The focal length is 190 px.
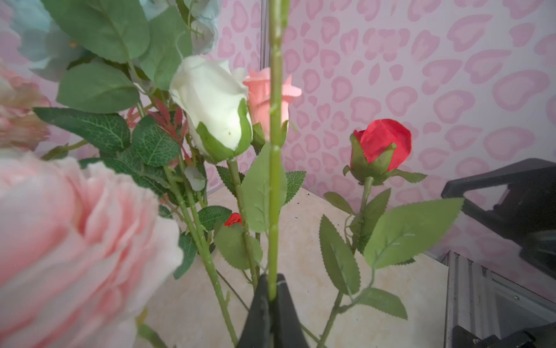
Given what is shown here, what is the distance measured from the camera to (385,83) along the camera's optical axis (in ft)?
1.756

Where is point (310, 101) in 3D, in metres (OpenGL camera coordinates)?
(0.143, 0.239, -0.691)

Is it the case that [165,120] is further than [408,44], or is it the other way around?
[408,44]

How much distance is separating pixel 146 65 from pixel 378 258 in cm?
19.4

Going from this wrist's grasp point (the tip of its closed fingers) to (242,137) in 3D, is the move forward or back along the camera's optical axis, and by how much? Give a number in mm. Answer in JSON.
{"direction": "forward", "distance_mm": 33}

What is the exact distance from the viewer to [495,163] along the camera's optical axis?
45.5 centimetres

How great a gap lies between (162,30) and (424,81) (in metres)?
0.597

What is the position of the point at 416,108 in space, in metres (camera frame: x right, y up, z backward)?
(0.385, 0.160, -0.512)

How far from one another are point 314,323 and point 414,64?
0.613 meters

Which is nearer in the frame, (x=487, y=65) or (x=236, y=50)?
(x=487, y=65)

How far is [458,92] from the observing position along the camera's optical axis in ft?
1.478

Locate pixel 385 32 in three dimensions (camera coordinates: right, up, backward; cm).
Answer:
(29.4, 33.7, -49.4)

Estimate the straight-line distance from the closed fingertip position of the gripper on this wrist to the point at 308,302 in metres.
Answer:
0.421

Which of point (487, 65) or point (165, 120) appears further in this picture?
point (487, 65)

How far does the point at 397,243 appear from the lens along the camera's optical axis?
0.142 metres

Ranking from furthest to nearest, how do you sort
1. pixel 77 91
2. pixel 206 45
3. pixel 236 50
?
pixel 236 50 → pixel 206 45 → pixel 77 91

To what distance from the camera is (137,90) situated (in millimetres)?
121

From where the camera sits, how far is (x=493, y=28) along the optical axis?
1.276 ft

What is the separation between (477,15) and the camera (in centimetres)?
39.5

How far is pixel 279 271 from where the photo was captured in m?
0.493

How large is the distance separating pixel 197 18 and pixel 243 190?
0.434ft

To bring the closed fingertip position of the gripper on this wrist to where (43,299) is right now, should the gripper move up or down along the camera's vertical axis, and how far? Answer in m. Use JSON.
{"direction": "up", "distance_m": 0.026}

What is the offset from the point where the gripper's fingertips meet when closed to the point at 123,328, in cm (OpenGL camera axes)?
(-4.3, 0.8, 3.7)

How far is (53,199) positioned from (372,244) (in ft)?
0.538

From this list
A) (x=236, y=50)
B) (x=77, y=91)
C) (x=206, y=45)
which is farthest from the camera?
(x=236, y=50)

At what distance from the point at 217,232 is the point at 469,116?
61.4cm

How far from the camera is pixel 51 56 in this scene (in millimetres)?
100
